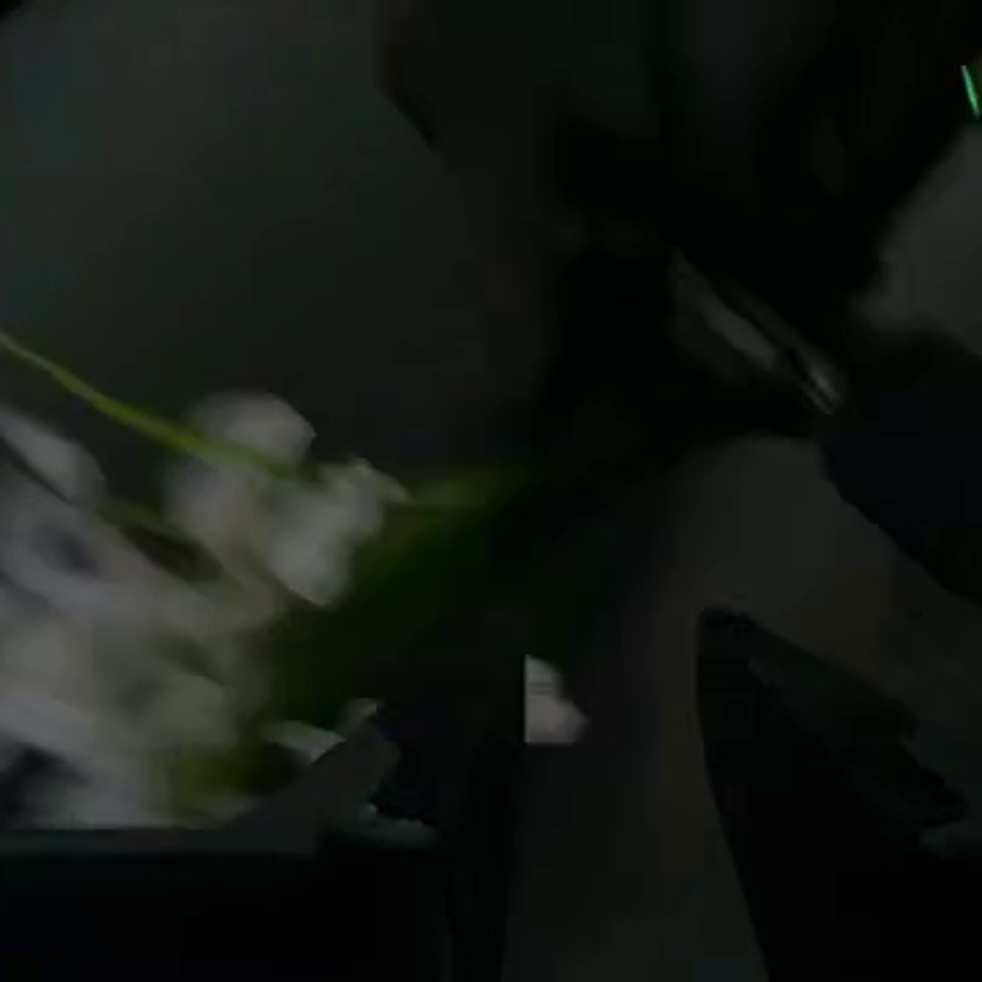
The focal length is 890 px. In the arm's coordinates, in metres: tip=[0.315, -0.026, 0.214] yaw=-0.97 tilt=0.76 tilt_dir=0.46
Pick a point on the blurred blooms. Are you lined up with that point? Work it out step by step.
Blurred blooms: at (66, 628)
Going straight down, the gripper lands at: (486, 796)
Offset right in the picture ~ -0.152 m
Offset up in the picture ~ 0.056 m
Picture right, in the arm's axes = (cos(yaw), sin(yaw)) = (cos(-0.97), sin(-0.97)) = (0.565, -0.825)
Picture up, in the arm's axes = (-sin(yaw), cos(yaw)) = (0.825, 0.565)
Move = offset right * picture right + offset up * picture up = -0.152 * (0.565, -0.825) + 0.056 * (0.825, 0.565) = (-0.040, 0.157) m
Target = tip + move = (0.315, -0.026) + (-0.040, 0.157) = (0.275, 0.131) m
Length of the move = sqrt((-0.040)**2 + 0.157**2) = 0.162 m
Lined up (within 0.02 m)? 0.162 >= 0.02, so no
